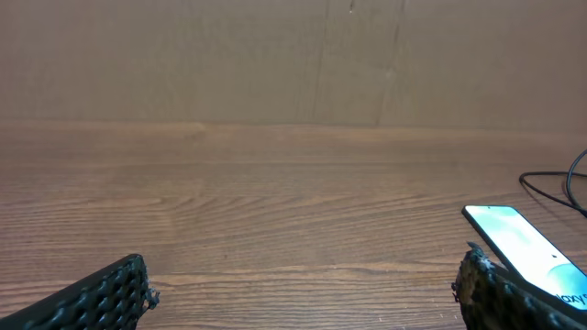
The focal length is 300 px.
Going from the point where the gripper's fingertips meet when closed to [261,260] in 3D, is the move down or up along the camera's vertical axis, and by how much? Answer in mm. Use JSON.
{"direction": "down", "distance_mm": 65}

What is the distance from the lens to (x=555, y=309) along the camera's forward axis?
63 millimetres

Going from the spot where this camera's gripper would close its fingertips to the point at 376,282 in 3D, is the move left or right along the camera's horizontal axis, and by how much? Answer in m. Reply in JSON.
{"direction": "right", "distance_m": 0.083}

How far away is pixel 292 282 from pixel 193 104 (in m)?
0.42

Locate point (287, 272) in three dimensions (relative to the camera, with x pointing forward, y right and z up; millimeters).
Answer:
(300, -7, -107)

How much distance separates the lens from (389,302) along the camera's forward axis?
280mm

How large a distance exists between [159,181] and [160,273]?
0.540ft

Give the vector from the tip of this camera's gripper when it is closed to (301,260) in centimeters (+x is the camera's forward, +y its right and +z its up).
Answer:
(21.9, 0.9, -6.6)

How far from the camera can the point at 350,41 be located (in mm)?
567

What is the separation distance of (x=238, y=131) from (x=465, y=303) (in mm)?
527

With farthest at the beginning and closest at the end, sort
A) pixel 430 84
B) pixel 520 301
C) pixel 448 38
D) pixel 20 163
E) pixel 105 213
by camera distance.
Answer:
pixel 430 84 > pixel 448 38 > pixel 20 163 > pixel 105 213 > pixel 520 301

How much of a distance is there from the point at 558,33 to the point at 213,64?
70.6cm

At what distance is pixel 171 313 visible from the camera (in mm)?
253

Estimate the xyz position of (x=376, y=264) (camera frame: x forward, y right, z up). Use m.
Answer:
(0.318, 0.088, -0.105)

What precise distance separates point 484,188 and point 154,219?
0.48 meters

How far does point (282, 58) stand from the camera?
56.5cm

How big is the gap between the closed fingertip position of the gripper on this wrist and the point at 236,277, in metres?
0.22

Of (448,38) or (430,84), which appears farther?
(430,84)

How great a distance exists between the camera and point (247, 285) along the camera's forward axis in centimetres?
28.3

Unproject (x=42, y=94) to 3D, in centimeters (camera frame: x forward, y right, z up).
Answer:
(53.8, -45.9, 13.0)

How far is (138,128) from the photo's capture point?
555 mm

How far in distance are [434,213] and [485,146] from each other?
1.017 ft

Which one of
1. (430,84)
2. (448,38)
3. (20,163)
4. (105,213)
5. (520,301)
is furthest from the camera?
(430,84)

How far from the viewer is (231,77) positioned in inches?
22.43

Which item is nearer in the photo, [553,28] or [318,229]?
[318,229]

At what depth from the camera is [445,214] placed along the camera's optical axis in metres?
0.40

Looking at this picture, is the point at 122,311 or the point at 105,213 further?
the point at 105,213
